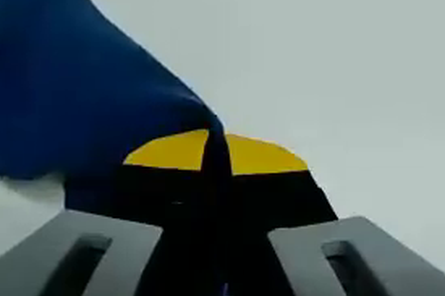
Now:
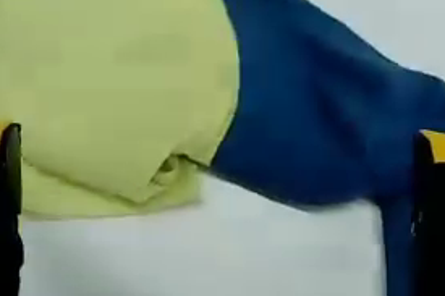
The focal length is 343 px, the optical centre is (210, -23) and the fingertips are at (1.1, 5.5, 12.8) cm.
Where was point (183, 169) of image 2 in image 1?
out of view
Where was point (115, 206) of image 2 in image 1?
out of view
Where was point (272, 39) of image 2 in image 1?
[17, 6]
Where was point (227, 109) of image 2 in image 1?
out of view
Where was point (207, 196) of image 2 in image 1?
out of view
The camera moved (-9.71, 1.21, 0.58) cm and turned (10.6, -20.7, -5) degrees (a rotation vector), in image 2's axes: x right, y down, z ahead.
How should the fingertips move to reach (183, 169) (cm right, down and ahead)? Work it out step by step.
Same point in image 1: out of view, so can't triangulate
Depth by eye: about 16.1 cm
Right of the camera: about -1.4 cm
Down from the camera: about 10.2 cm
From the fingertips = (right, down, depth) - fingertips = (-1.4, 10.2, 16.1) - (1.1, 5.5, 12.8) = (-2.5, 4.7, 3.3) cm
Would the fingertips close on that exact spot? no
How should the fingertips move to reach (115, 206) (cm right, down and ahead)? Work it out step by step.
Same point in image 1: out of view, so can't triangulate
Depth by eye: about 14.6 cm
Right of the camera: about -5.0 cm
Down from the camera: about 12.0 cm
From the fingertips = (right, down, depth) - fingertips = (-5.0, 12.0, 14.6) - (1.1, 5.5, 12.8) = (-6.1, 6.5, 1.8) cm
Would the fingertips close on that exact spot? no
